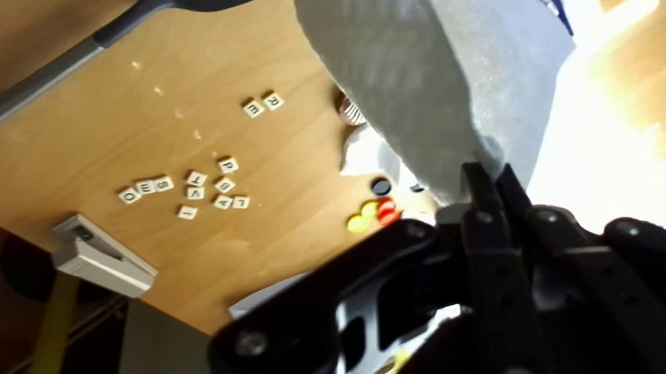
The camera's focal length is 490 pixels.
distance camera to the towel at (x=399, y=39) (inches):
6.9
the stapler at (x=104, y=258) size along longest axis (inches):
5.5
